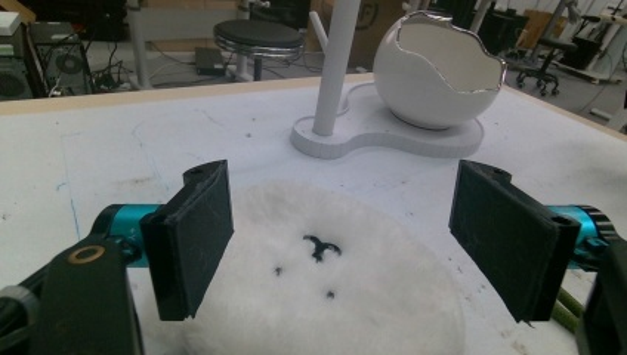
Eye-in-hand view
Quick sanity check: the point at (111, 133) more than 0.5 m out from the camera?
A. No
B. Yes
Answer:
A
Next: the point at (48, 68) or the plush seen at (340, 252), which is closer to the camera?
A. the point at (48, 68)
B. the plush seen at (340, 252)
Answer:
B
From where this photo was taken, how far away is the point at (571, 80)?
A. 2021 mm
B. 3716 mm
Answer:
B
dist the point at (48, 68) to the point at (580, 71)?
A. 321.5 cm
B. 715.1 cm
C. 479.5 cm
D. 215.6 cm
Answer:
C
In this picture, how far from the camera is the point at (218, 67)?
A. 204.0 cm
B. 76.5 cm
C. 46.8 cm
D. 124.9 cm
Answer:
A
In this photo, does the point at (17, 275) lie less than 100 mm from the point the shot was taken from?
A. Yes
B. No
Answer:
B
